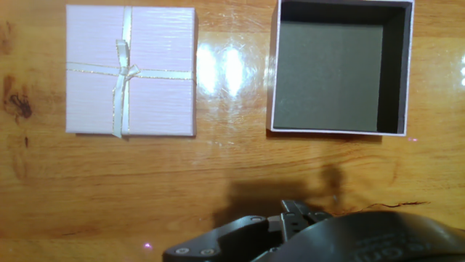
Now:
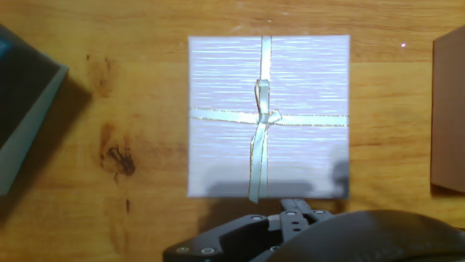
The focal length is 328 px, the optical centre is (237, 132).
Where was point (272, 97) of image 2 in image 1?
[132, 55]
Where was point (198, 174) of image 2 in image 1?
[74, 114]
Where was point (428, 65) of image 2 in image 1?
[267, 35]
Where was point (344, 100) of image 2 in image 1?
[189, 59]
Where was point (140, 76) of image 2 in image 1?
[35, 37]
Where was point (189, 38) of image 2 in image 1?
[67, 6]
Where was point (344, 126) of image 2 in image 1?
[189, 79]
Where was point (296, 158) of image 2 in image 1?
[152, 104]
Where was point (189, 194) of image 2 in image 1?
[67, 130]
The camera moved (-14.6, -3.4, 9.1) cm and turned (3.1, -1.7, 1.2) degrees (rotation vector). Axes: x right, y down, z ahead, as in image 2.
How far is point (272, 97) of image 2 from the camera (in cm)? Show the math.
Match in image 1: (132, 55)
Lens distortion: small
Without the rotation = (132, 55) rotated by (-3.1, 1.7, -1.2) degrees = (142, 76)
Disparity in x = 142 - 272 = -130 px
Pixels from centre = 142 - 237 = -95 px
Depth = (focal length × move right - pixels from centre × move ahead) / disparity = (328 × (-14.6) - (-95) × 9.1) / (-130) = (-4788.8 - (-864.5)) / (-130) = -3924.3 / (-130) = 30.2 cm
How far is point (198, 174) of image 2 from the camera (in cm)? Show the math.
Match in image 1: (74, 114)
Lens distortion: small
Without the rotation = (74, 114) rotated by (-3.1, 1.7, -1.2) degrees = (86, 135)
Disparity in x = 86 - 198 = -112 px
Pixels from centre = 86 - 237 = -151 px
Depth = (focal length × move right - pixels from centre × move ahead) / disparity = (328 × (-14.6) - (-151) × 9.1) / (-112) = (-4788.8 - (-1374.1)) / (-112) = -3414.7 / (-112) = 30.5 cm
